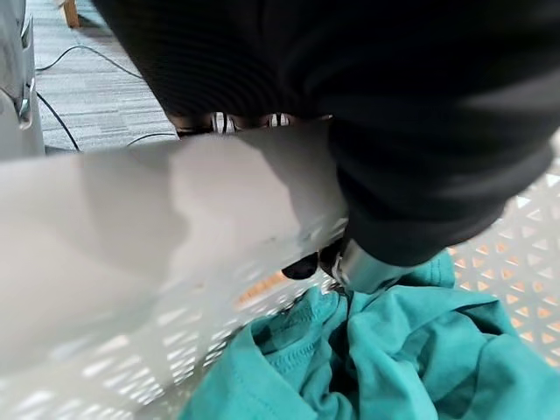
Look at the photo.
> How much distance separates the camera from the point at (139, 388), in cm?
10.0 cm
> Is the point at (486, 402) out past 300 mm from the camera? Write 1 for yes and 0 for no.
0
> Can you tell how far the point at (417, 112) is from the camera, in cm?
4.6 cm
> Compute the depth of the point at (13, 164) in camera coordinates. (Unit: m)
0.045 m
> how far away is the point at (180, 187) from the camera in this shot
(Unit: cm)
5.6 cm
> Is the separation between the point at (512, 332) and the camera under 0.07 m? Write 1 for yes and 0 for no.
0
